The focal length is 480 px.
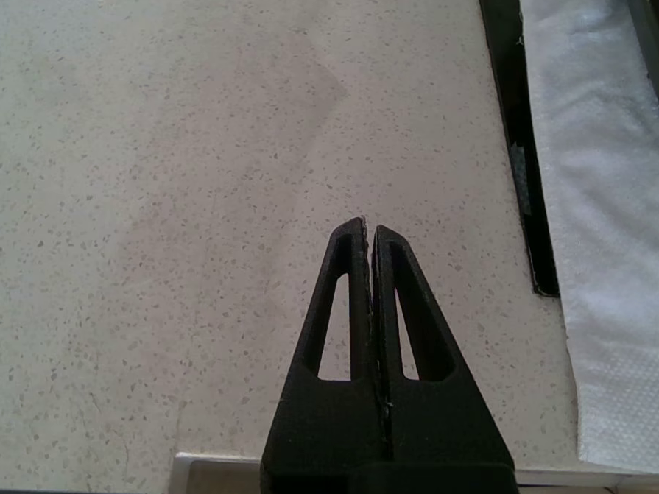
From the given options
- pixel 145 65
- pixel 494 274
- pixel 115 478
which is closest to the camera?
pixel 115 478

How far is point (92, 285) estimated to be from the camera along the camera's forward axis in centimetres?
30.1

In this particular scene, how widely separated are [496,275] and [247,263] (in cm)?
16.0

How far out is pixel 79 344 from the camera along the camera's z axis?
0.922 ft

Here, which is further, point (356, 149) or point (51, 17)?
point (51, 17)

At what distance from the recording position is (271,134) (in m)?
0.37

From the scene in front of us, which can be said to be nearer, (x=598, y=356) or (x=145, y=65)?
(x=598, y=356)

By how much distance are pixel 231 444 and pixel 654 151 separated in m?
0.35

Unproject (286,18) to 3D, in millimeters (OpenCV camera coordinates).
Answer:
(-39, -210, 441)

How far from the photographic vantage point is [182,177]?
34.5 centimetres

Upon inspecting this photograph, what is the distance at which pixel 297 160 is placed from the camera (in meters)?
0.35

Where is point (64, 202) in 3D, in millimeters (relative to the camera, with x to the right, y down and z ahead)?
(-189, -32, 334)

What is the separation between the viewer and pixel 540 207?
1.095ft

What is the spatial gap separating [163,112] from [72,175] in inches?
3.36

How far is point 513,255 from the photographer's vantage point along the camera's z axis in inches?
12.39

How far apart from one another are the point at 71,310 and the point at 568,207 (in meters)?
0.34

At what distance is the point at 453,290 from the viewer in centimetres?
30.1

